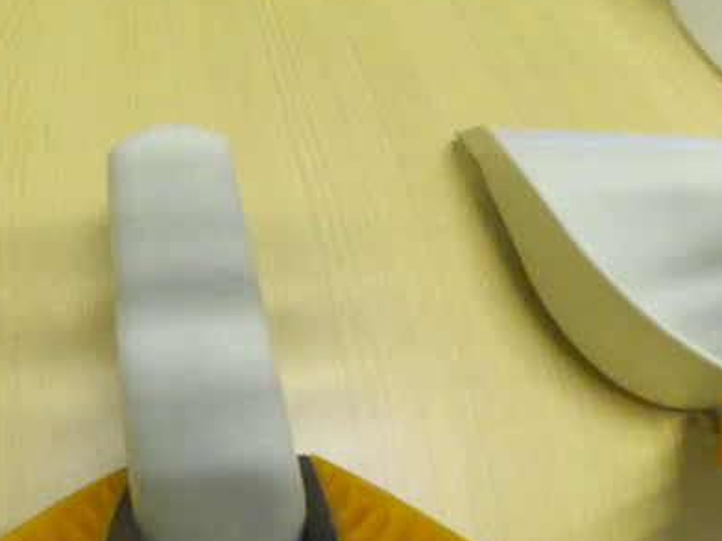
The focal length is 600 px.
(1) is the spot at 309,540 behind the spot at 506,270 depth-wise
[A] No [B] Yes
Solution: A
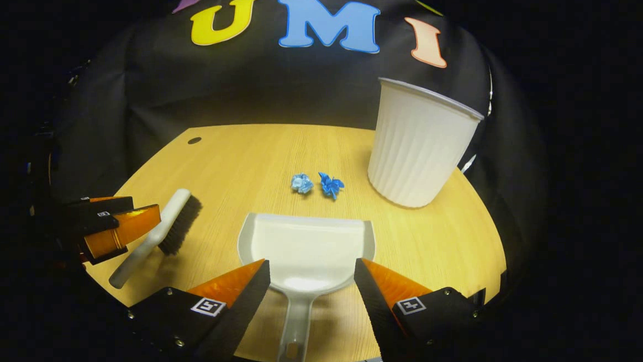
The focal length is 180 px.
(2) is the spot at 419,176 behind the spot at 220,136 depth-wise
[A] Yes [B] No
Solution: B
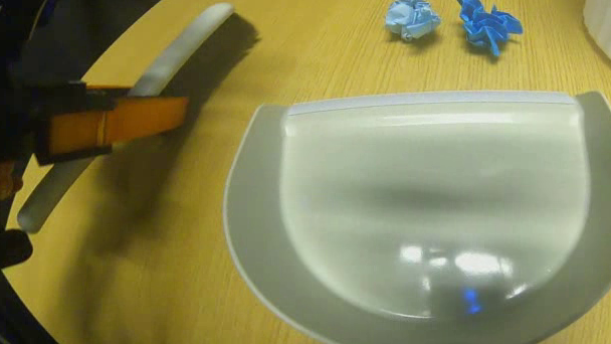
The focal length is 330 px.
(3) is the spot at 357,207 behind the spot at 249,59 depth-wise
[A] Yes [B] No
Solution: B
